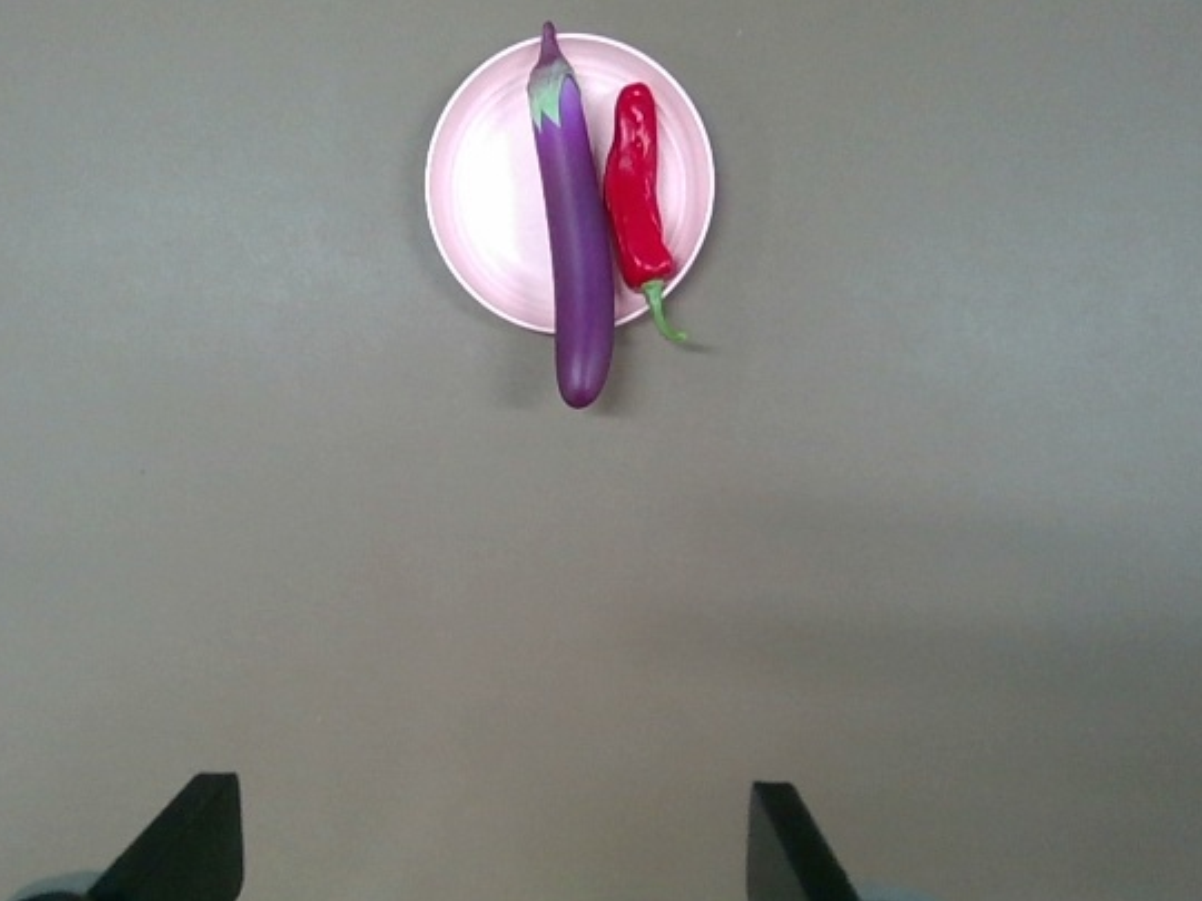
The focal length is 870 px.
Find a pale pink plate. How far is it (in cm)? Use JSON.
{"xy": [481, 167], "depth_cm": 60.7}
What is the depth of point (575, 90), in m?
0.561
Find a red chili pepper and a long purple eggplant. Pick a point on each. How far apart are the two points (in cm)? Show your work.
Red chili pepper: at (628, 179), depth ≈ 56.8 cm
Long purple eggplant: at (579, 241), depth ≈ 56.5 cm
Gap in the image plane ≈ 5.4 cm
Depth gap = 56.8 - 56.5 = 0.3 cm
Distance = √(gap in the image plane² + depth gap²) = √(5.4² + 0.3²) = 5.4 cm
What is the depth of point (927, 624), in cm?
66.0
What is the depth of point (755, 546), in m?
0.653
